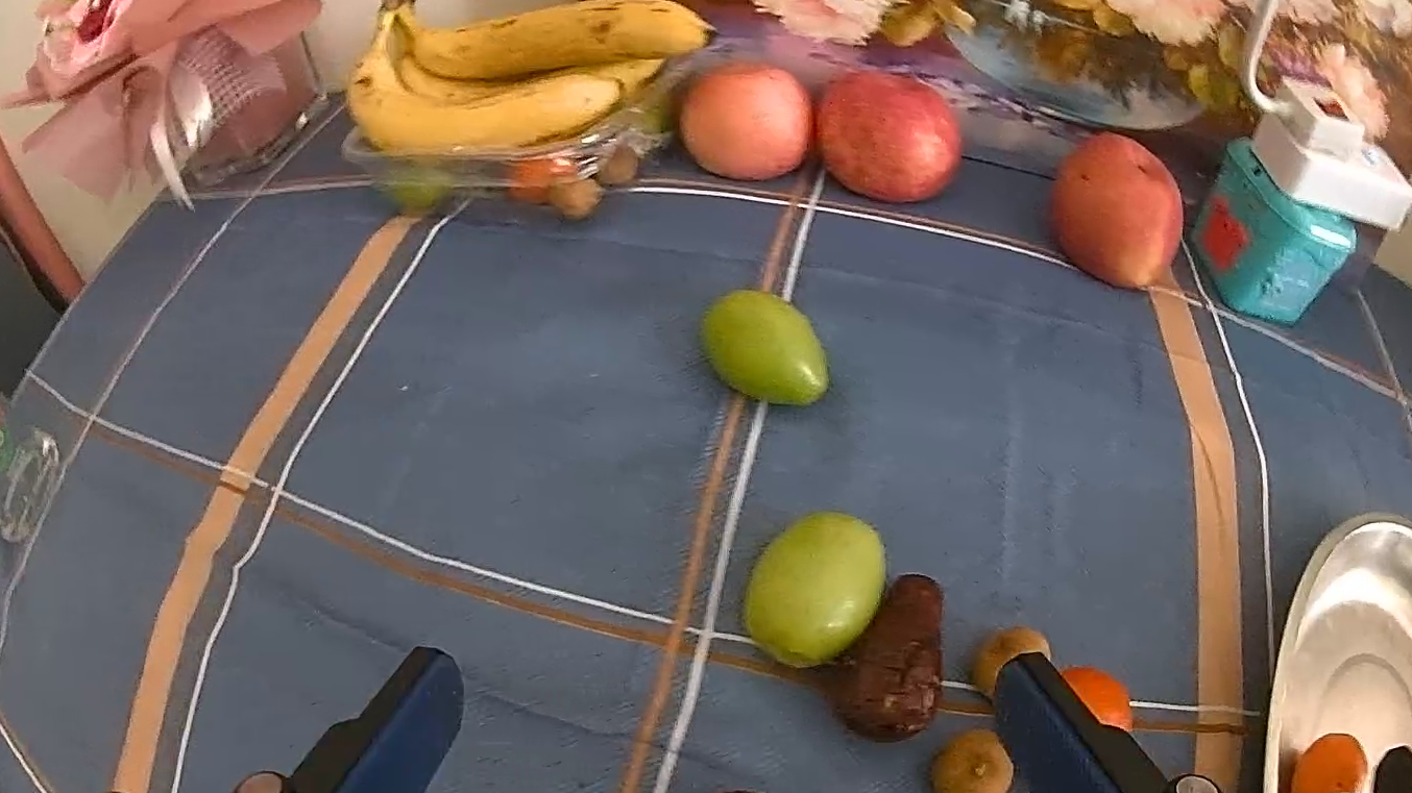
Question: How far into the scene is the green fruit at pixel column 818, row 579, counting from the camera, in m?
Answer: 0.186 m or so.

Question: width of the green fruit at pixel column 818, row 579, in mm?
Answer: Close to 39 mm.

